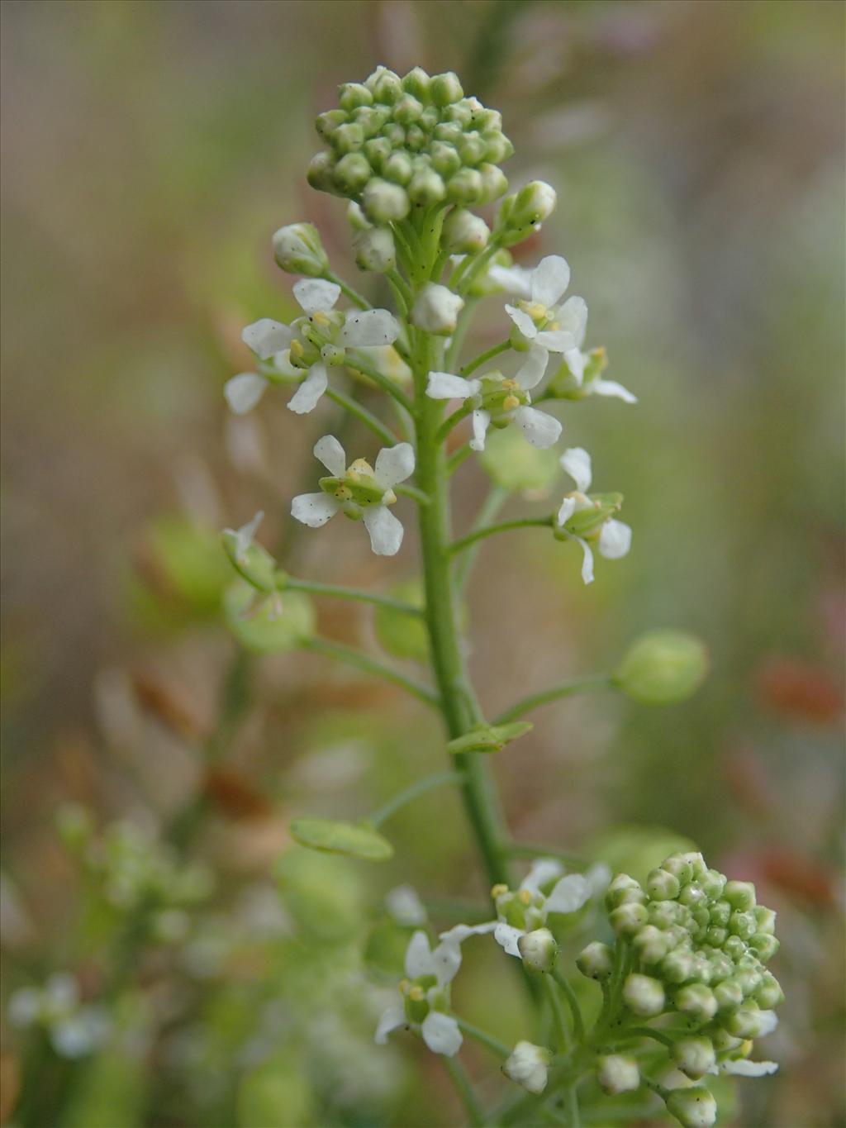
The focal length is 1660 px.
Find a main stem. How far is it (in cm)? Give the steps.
Location: (445, 627)
Opposite edges: (423, 334), (491, 880)
Size in pixels = √((491 - 423)² + (880 - 334)²) = 550 px
Actual size ≈ 1.7 cm
Depth = focal length × actual size / size in pixels = 1660 × 1.7 / 550 = 5.1 cm
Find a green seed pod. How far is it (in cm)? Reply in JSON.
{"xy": [663, 668], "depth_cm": 5.5}
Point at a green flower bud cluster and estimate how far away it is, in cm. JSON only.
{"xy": [410, 145], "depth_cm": 4.6}
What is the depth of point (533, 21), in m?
0.069
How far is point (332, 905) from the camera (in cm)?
5.4
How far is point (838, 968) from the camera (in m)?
0.064
